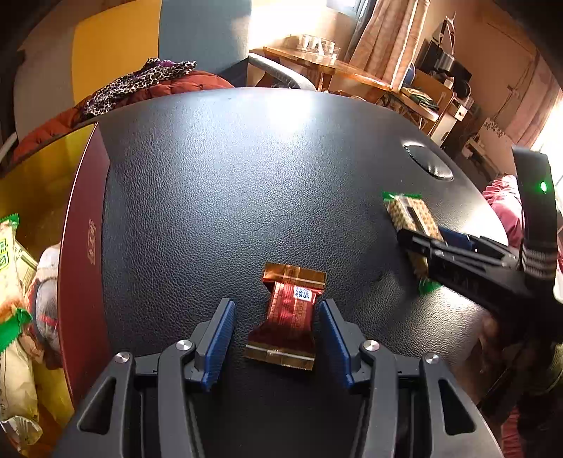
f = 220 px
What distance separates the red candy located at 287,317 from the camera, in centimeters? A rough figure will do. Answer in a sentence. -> Looking through the camera, the red candy located at 287,317 is about 11 cm away.
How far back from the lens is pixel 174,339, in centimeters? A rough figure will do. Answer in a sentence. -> The depth of pixel 174,339 is 11 cm.
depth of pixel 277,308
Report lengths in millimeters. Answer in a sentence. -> Pixel 277,308 is at a depth of 114 mm.
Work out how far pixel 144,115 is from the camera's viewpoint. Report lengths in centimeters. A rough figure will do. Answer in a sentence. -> The distance from the camera to pixel 144,115 is 24 cm.
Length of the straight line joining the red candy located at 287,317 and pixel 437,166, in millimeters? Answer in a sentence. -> From the red candy located at 287,317 to pixel 437,166 it is 465 mm.
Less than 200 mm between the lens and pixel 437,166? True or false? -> false
